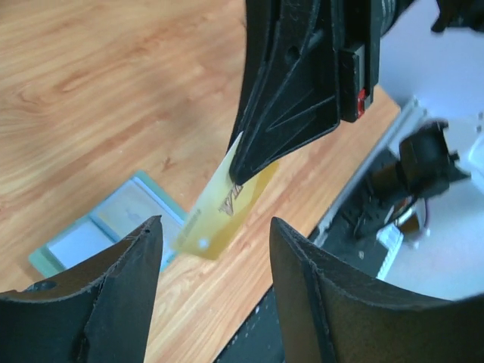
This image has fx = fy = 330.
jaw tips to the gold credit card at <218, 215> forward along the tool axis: 3.8 cm.
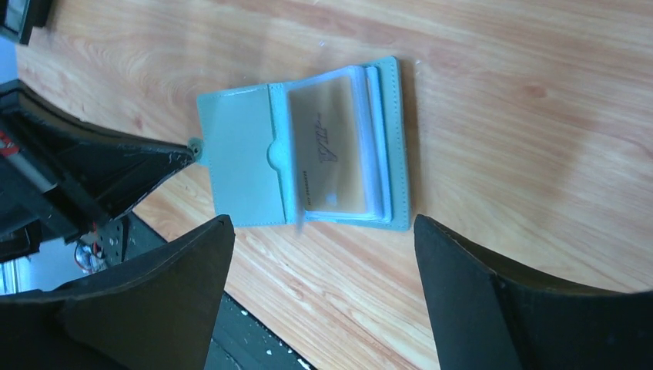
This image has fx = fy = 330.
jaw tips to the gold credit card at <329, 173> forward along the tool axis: 6.7 cm.
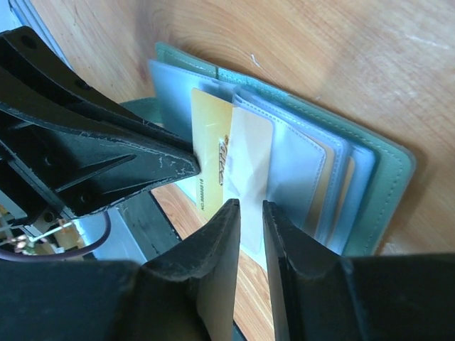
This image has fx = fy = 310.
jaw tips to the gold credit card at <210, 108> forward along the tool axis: 3.8 cm.
